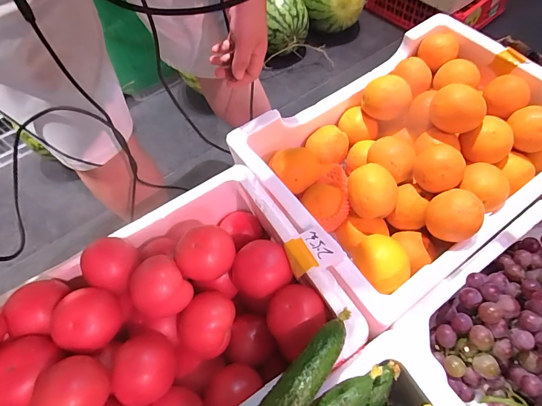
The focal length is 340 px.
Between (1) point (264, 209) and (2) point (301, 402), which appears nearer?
(2) point (301, 402)

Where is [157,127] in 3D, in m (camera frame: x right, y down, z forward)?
(-0.402, -0.270, 1.267)

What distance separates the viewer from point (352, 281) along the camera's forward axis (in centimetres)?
42.0

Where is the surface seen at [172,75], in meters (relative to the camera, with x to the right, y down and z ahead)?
(-0.381, -0.501, 1.381)

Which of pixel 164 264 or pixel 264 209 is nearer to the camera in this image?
pixel 164 264

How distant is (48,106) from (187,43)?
25.0 cm

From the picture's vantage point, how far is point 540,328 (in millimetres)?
402

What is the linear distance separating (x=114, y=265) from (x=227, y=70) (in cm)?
32.1

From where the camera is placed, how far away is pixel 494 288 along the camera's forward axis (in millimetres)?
418

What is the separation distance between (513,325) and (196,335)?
0.394 m

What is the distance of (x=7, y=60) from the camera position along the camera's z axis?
427mm

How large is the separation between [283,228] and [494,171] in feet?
1.090

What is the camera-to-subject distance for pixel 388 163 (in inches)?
20.61

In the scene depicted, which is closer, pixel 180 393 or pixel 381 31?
pixel 180 393

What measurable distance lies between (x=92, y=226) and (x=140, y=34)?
71.6 centimetres

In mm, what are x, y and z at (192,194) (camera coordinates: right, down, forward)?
(-108, -12, 495)

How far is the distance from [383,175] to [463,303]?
0.661 feet

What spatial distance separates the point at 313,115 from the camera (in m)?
0.634

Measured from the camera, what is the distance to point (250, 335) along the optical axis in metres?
0.443

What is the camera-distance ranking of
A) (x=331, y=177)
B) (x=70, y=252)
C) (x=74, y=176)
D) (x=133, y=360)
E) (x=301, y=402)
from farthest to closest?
(x=74, y=176) > (x=70, y=252) > (x=331, y=177) > (x=133, y=360) > (x=301, y=402)

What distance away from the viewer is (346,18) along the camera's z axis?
1355 millimetres

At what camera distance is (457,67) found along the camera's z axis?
0.625 meters

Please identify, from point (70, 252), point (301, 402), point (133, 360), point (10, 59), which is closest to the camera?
point (301, 402)
